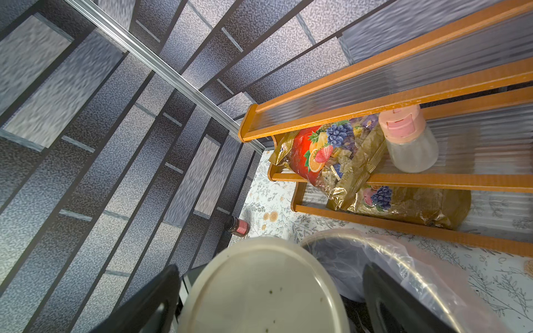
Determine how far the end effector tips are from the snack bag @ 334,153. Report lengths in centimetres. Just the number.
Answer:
31.9
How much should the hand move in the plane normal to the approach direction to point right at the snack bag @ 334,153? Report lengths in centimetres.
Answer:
12.8 right, then 5.5 down
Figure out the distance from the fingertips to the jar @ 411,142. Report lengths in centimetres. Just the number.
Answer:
27.8
